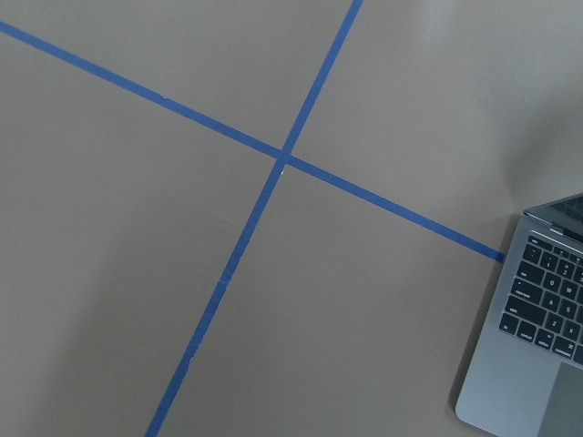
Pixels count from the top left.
| viewer distance to the spot at [297, 107] | 435 mm |
| the spot at [249, 60]–the spot at [386, 174] distance | 184 mm |
| the spot at [50, 134] depth estimate | 412 mm |
